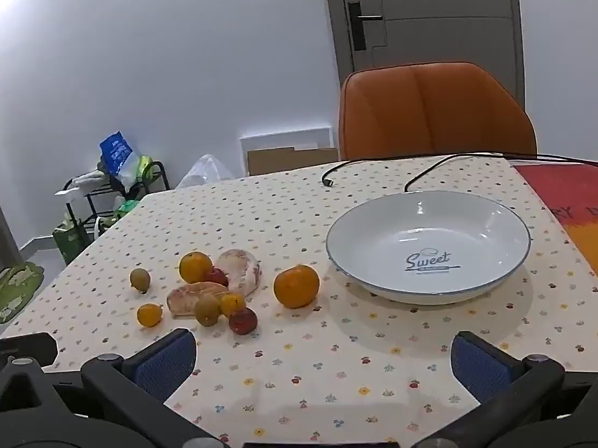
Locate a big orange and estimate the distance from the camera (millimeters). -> (296, 286), 364 millimetres
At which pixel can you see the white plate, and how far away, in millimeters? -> (497, 225), 406 millimetres
